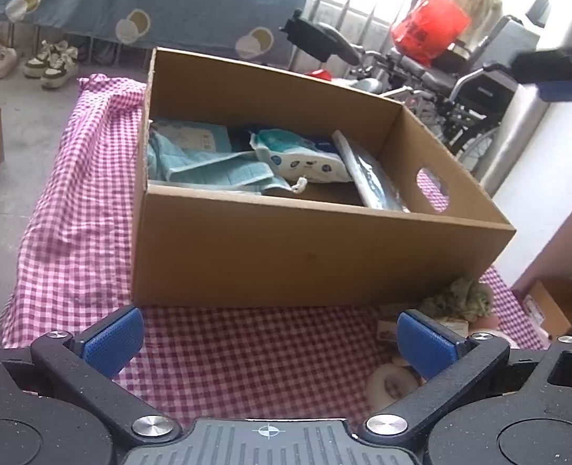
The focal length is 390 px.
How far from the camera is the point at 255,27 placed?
5.283ft

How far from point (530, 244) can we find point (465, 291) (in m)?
0.85

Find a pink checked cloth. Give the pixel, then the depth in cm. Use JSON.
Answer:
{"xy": [74, 230], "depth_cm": 30.9}

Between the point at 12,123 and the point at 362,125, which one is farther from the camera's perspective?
the point at 12,123

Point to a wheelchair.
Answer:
(454, 82)

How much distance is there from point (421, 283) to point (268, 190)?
0.18 m

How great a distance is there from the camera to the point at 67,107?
4.134 feet

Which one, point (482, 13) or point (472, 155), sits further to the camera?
point (482, 13)

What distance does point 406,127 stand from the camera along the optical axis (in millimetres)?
532

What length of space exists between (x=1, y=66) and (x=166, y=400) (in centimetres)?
170.9

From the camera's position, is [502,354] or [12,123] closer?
[502,354]

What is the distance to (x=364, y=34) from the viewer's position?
1.78m

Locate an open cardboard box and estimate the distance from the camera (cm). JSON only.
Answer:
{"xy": [322, 251], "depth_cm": 29.4}

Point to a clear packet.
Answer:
(367,172)

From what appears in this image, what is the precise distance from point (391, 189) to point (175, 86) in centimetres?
32.1

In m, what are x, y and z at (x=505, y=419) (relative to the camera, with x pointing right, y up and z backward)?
(0.041, -0.035, -0.059)

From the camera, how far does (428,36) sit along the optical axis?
131.4 cm

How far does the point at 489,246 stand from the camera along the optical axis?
35.9cm

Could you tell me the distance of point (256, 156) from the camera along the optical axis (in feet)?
1.44

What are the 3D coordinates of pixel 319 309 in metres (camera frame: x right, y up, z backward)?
(0.030, -0.068, -0.349)

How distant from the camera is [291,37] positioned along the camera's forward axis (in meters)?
1.33
